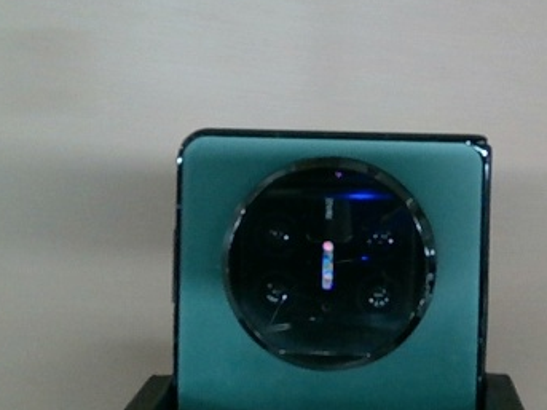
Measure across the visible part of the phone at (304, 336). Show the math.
Real span ≈ 6.7 cm
Opposite edges: (176, 334), (484, 341)
Apparent span = sqrt((484 - 176)^2 + (341 - 334)^2) = 308 px
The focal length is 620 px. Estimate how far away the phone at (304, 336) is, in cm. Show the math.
Depth = focal length * real span / apparent span = 620 * 6.7 / 308 = 13.5 cm
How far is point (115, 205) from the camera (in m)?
0.218
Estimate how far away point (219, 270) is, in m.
0.132
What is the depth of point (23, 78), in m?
0.211
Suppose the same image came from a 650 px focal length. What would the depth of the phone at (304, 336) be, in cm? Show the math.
Depth = focal length * real span / apparent span = 650 * 6.7 / 308 = 14.1 cm
